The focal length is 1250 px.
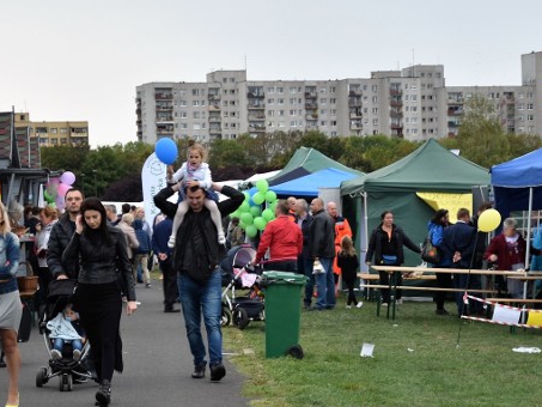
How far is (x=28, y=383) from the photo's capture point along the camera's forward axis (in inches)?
513

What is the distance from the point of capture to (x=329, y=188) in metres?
30.4

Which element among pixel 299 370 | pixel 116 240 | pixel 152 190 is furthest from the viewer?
pixel 152 190

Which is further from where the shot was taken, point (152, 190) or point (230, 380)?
point (152, 190)

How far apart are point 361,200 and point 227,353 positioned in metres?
12.6

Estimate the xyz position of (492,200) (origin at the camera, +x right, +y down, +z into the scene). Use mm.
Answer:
(4334, -57, 24524)

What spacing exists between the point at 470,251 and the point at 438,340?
18.7 feet

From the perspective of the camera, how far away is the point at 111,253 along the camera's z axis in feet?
36.8

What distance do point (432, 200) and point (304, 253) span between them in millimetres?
4135

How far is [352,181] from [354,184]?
34cm

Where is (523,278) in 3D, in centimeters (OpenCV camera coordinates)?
(394, 117, 1951)

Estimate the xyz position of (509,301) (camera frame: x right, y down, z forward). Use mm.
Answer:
(3567, 1461, 18722)

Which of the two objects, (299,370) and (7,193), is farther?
(7,193)

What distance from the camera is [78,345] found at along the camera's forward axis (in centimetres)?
1252

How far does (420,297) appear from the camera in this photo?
27.6 meters

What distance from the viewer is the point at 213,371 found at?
503 inches

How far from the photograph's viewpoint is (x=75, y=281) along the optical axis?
11.3 m

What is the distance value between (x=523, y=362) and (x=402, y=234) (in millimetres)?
9006

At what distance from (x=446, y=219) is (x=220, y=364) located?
1260 cm

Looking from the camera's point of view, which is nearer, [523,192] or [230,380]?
[230,380]

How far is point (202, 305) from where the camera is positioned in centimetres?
1281

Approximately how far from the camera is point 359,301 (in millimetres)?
25808

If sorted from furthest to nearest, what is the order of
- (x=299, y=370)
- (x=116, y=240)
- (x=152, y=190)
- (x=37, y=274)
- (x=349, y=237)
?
1. (x=152, y=190)
2. (x=349, y=237)
3. (x=37, y=274)
4. (x=299, y=370)
5. (x=116, y=240)
